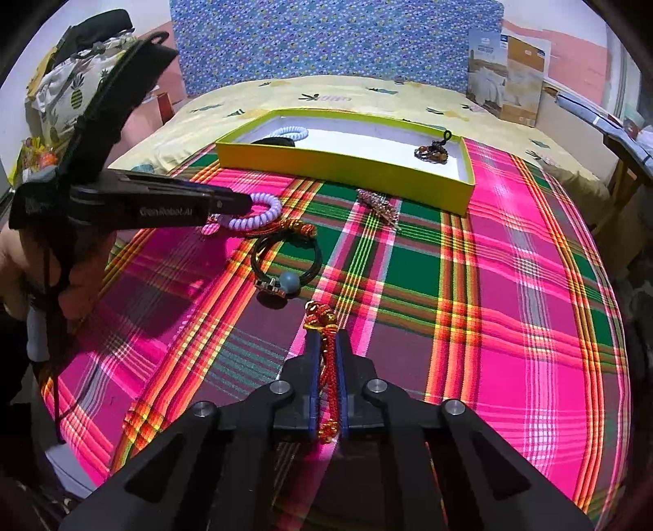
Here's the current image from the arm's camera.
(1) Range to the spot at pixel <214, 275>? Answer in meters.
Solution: 0.162 meters
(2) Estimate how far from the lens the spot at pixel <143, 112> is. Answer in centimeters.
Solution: 69.5 centimeters
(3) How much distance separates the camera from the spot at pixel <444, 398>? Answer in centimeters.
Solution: 10.8 centimeters
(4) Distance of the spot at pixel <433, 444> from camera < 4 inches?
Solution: yes
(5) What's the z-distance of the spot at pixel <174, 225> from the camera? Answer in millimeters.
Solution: 106 millimeters
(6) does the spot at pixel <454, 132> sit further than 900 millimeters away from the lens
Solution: no
